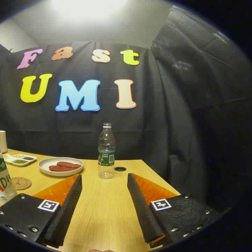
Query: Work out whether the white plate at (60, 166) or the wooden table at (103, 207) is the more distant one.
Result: The white plate.
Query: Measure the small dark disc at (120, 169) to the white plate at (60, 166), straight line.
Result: Approximately 26.0 cm.
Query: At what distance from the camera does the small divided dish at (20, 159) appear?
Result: Approximately 35.5 cm.
